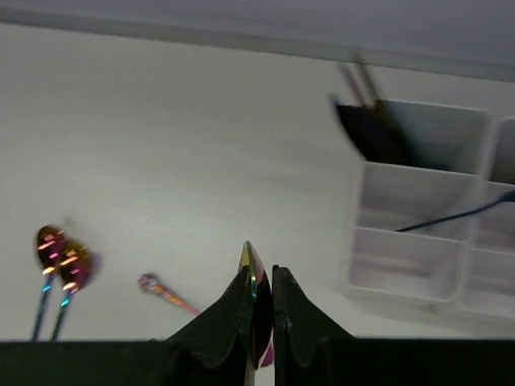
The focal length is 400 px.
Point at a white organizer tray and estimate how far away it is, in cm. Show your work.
Pixel: (510, 262)
Endpoints: (458, 312), (490, 114)
Size in the image = √((490 - 458)² + (312 - 114)²) = 201 px
Real size ≈ 16.7 cm
Distance = focal length × real size / size in the image = 400 × 16.7 / 201 = 33.2 cm
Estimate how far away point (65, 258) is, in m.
0.413
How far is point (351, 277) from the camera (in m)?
0.412
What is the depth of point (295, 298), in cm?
10.7
